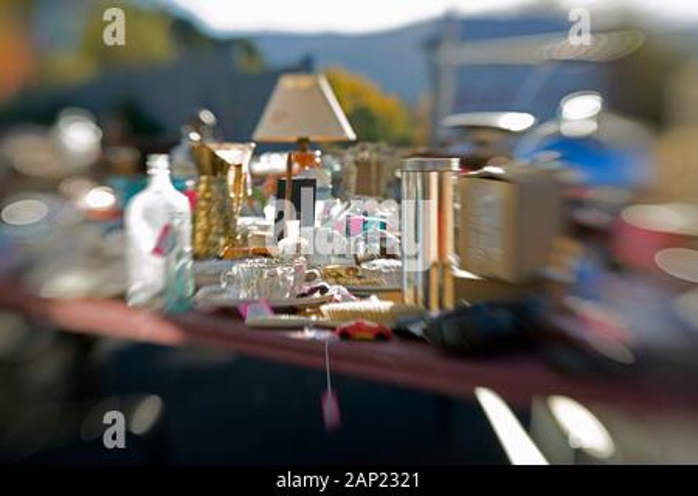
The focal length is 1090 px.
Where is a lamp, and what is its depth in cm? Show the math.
Pixel: (303, 120)
Endpoints: (289, 200), (309, 75)
Span in pixels = √((309 − 289)² + (200 − 75)²) = 127 px
Real span ≈ 28.2 cm
Depth = focal length × real span / span in pixels = 1090 × 28.2 / 127 = 242.0 cm
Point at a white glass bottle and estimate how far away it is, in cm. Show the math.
Pixel: (157, 239)
Endpoints: (155, 306), (160, 155)
Span in pixels = √((160 − 155)² + (306 − 155)²) = 151 px
Real span ≈ 27.8 cm
Depth = focal length × real span / span in pixels = 1090 × 27.8 / 151 = 200.7 cm
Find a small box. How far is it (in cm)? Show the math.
Pixel: (507, 222)
Endpoints: (490, 276), (525, 166)
Span in pixels = √((525 − 490)² + (276 − 166)²) = 115 px
Real span ≈ 18.5 cm
Depth = focal length × real span / span in pixels = 1090 × 18.5 / 115 = 175.3 cm
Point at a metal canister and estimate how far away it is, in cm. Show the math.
Pixel: (428, 231)
Endpoints: (428, 158), (428, 309)
Span in pixels = 309 − 158 = 151 px
Real span ≈ 26.6 cm
Depth = focal length × real span / span in pixels = 1090 × 26.6 / 151 = 192.0 cm
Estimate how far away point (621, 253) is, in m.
1.646
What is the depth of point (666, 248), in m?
1.624
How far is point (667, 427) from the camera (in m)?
1.690
